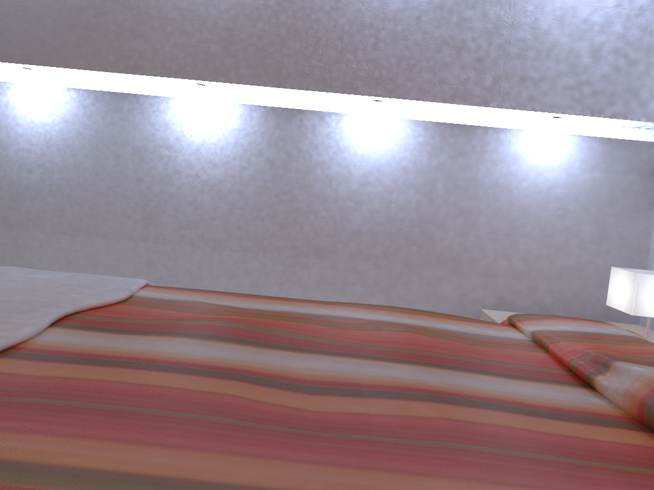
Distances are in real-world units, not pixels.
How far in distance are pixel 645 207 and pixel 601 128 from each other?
19.7 inches

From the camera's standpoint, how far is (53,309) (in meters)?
1.36

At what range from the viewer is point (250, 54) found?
9.53ft

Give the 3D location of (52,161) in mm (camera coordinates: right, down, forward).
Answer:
(-1553, -472, 3207)

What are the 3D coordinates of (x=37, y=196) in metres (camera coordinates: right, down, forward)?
(-1.65, -0.28, 3.23)

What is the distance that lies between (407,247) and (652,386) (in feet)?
7.04

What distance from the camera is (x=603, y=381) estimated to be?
46.8 inches

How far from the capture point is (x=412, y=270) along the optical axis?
10.5 feet

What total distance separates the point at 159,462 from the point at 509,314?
2517 mm

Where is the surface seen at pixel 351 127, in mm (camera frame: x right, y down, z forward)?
(136, -649, 3138)

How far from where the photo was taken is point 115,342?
3.93 feet

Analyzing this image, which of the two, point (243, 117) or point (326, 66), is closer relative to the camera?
point (326, 66)

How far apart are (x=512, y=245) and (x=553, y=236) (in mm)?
230

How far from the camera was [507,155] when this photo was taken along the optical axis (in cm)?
312

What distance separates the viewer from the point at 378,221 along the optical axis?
3175mm

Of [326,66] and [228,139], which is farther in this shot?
[228,139]

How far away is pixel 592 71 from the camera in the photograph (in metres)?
2.86

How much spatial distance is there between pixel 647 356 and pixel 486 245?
5.99 ft

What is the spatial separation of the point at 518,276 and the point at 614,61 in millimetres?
1209

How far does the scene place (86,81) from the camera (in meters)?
3.16
